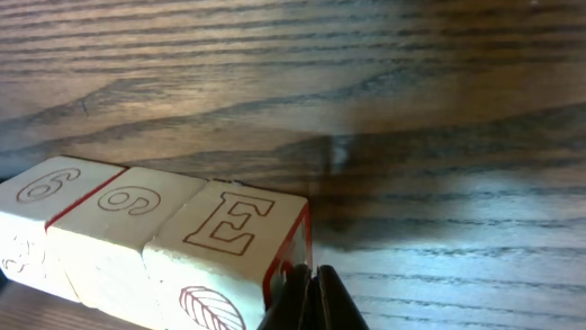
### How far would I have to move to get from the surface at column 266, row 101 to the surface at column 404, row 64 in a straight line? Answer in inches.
1.3in

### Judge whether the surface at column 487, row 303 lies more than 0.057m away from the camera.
yep

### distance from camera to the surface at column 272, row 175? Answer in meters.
0.101m

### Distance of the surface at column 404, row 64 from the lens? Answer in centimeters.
7.4cm

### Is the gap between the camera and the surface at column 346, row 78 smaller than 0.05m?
nope

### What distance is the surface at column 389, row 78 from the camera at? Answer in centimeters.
7.6cm

